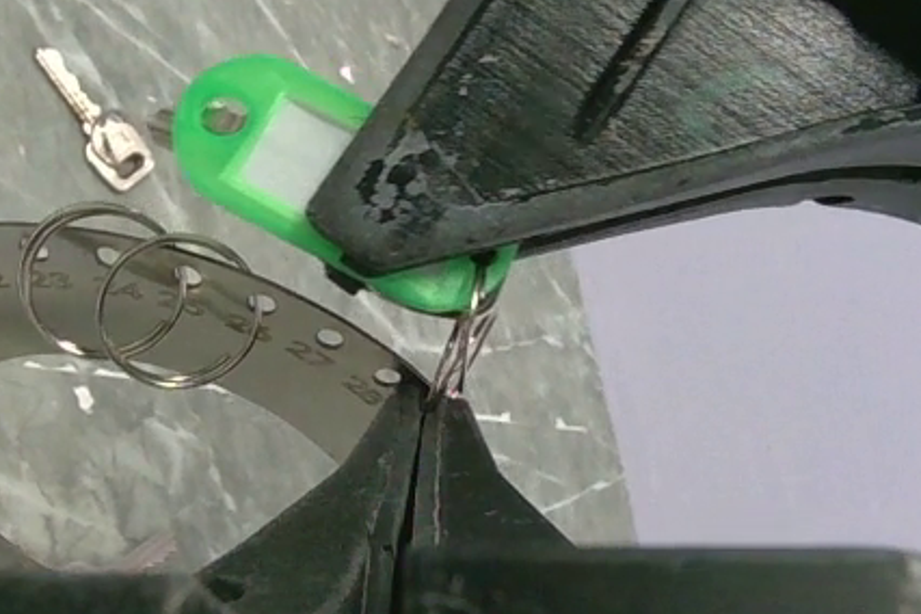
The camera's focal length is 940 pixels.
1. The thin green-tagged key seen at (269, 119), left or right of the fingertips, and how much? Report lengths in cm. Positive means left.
2.0
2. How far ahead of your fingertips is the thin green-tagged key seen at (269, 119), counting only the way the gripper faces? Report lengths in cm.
1.6
